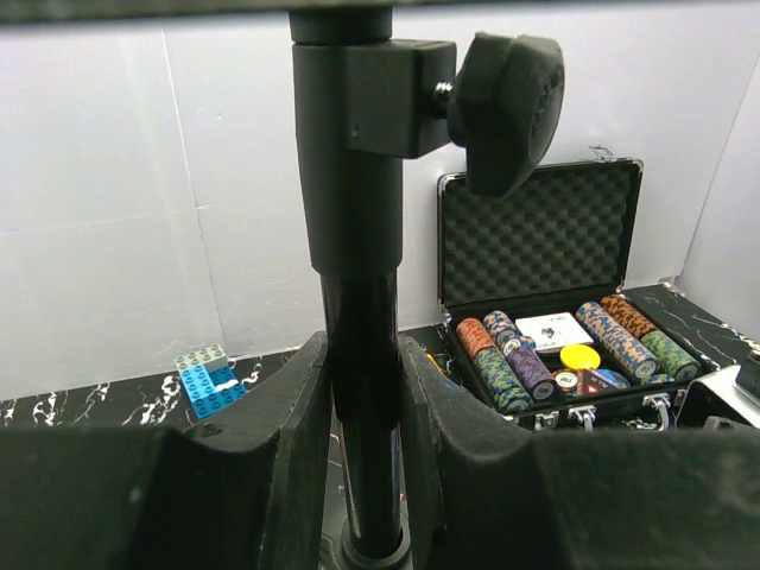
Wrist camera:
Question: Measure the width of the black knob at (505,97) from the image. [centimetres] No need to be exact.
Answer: 2 centimeters

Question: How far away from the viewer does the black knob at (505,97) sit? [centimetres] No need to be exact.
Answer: 8 centimeters

